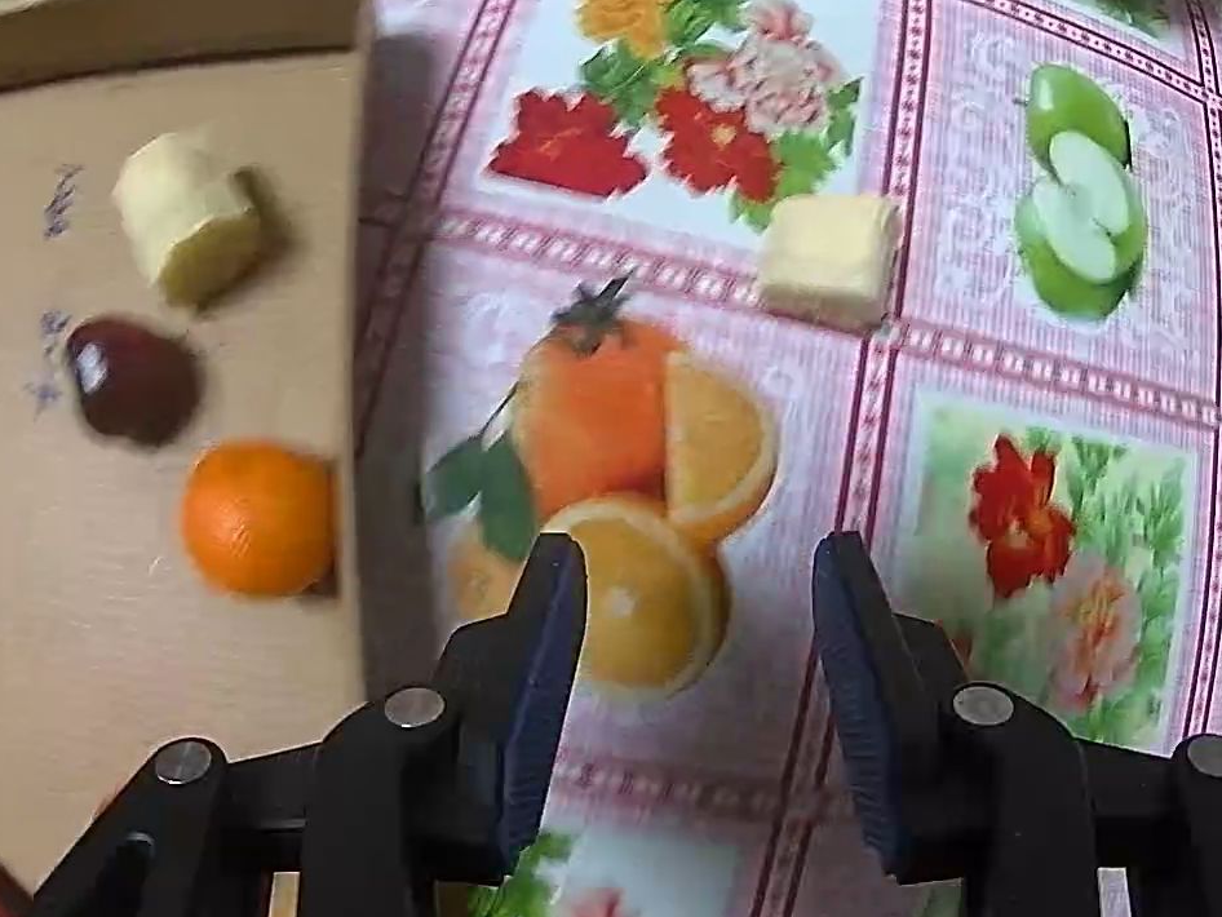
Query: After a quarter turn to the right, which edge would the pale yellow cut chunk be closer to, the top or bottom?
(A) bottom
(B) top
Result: (A)
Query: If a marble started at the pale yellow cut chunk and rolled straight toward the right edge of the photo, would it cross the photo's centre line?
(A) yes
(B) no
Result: (B)
